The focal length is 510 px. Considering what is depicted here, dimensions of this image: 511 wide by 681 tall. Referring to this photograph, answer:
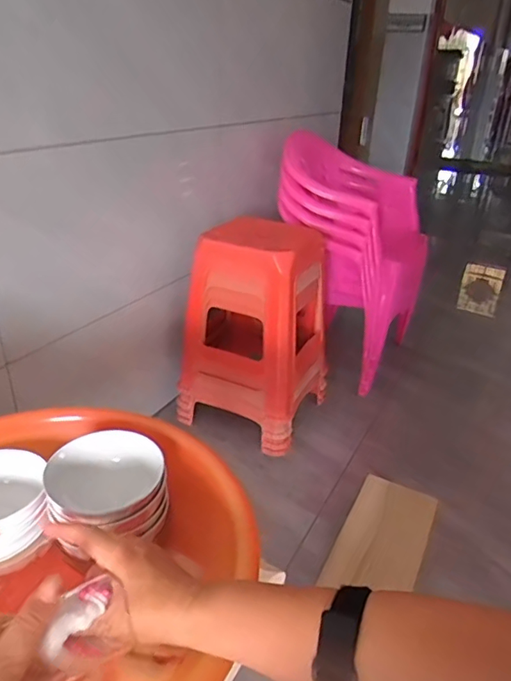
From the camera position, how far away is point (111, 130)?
1.33 meters

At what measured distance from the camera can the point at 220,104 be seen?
1527 millimetres

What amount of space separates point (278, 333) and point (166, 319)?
1.093 ft

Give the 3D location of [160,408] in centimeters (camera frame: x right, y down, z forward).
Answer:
(-28.1, 20.2, 150.3)

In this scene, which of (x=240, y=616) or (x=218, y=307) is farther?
(x=218, y=307)

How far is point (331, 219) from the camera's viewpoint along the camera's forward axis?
1562 millimetres

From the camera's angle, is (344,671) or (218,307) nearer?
(344,671)

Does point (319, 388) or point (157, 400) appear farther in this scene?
point (319, 388)

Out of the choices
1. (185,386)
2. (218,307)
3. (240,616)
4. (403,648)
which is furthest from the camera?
(185,386)

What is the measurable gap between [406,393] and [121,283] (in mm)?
973

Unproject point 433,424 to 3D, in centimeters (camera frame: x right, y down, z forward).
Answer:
(56.9, 26.7, 162.7)

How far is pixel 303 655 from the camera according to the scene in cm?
31.2

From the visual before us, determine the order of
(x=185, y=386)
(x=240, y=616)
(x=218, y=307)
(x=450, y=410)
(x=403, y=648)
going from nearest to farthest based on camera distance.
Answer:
(x=403, y=648) → (x=240, y=616) → (x=218, y=307) → (x=185, y=386) → (x=450, y=410)

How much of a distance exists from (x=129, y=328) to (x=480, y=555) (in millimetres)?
1038

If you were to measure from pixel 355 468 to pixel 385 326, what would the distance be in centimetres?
57.8

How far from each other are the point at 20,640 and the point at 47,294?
0.97 metres

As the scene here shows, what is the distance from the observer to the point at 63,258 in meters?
1.16

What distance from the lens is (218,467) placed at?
0.52m

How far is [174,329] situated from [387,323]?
29.45 inches

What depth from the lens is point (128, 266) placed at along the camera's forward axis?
1.30 meters

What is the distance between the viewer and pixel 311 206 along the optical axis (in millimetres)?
1577

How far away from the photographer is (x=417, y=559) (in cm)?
100.2

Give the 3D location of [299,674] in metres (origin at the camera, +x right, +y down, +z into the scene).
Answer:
(0.027, 0.205, 0.312)
